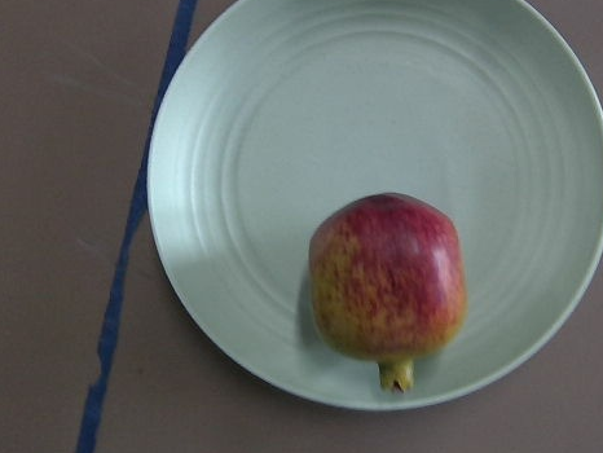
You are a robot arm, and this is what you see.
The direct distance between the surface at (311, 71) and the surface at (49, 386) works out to 22.0 centimetres.
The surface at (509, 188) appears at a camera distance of 30.4 centimetres.
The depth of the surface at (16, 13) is 34.9 centimetres.
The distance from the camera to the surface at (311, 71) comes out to 31.9 centimetres.
